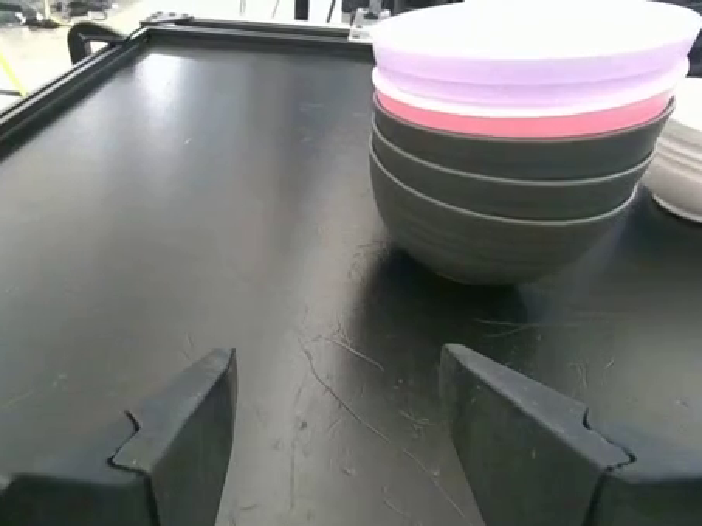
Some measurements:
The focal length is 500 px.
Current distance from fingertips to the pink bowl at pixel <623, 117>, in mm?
approximately 197 mm
